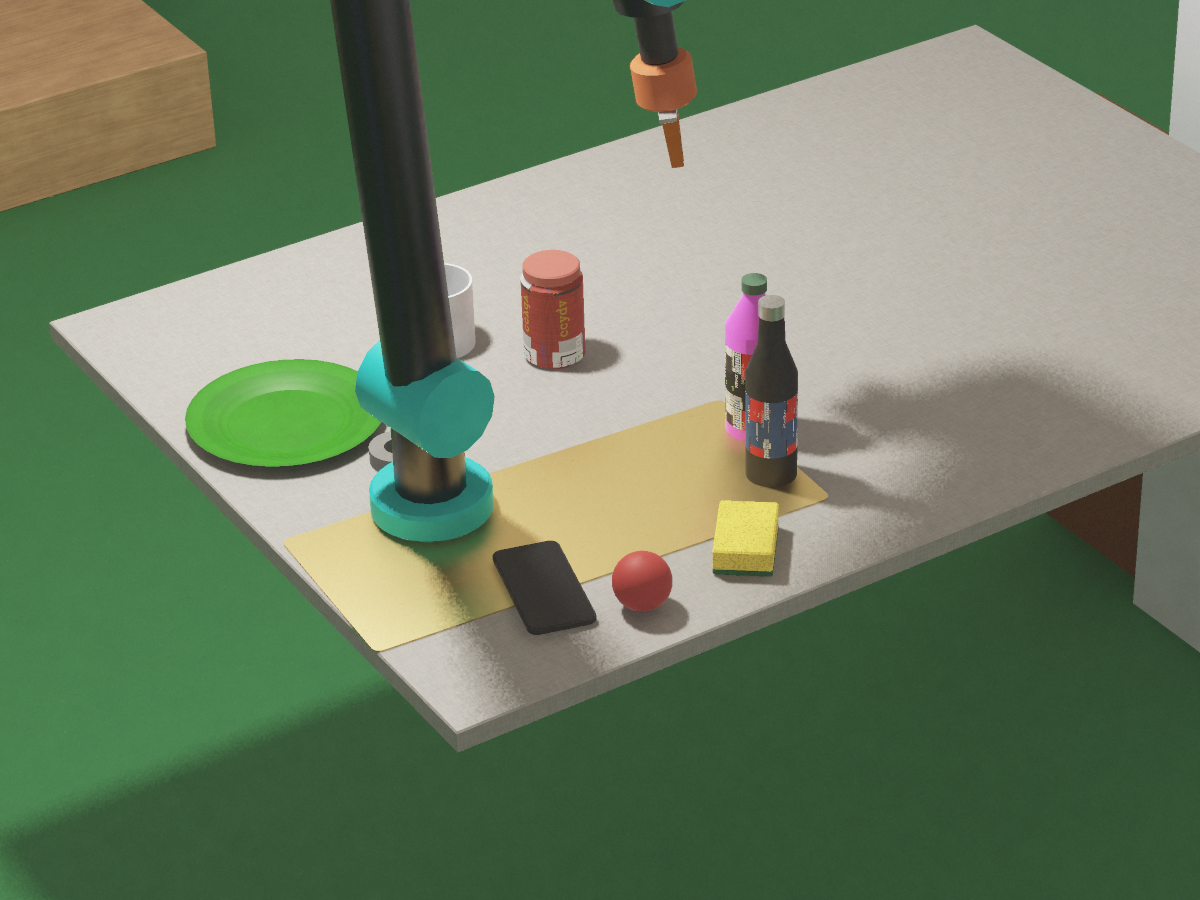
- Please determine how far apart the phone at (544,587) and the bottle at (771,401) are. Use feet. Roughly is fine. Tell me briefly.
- Estimated: 1 foot.
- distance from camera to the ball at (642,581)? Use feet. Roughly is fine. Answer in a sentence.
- It's 12 feet away.
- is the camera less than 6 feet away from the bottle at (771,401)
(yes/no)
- No.
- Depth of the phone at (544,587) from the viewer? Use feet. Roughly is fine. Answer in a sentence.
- That's 12 feet.
